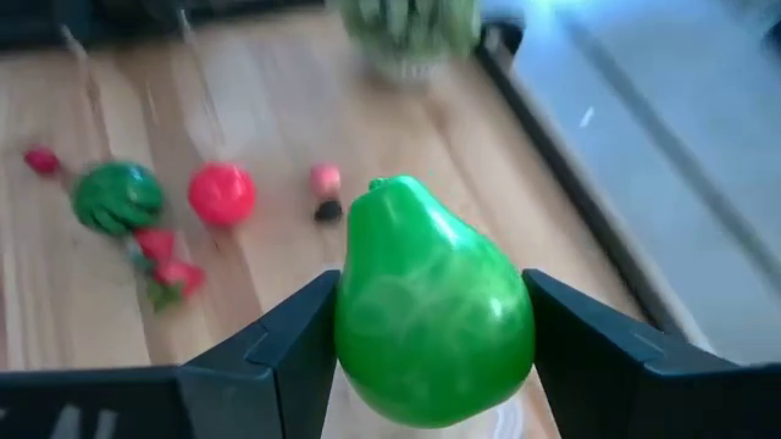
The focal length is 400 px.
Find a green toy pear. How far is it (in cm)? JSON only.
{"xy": [435, 323], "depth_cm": 7.7}
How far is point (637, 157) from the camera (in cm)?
173.1
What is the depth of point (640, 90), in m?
1.919
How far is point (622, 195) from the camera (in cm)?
162.7
